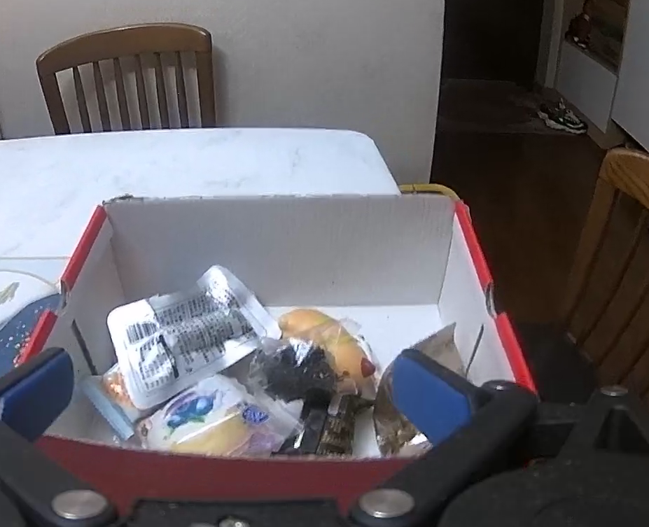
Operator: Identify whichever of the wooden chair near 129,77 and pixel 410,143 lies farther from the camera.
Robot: pixel 410,143
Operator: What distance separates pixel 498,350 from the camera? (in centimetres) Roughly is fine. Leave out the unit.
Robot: 30
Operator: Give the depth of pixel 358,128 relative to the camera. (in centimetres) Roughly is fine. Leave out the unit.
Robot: 143
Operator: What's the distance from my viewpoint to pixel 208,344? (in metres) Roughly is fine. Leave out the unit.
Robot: 0.34
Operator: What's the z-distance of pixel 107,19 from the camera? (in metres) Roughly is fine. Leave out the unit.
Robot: 1.16
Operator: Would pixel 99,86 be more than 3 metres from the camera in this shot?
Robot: no
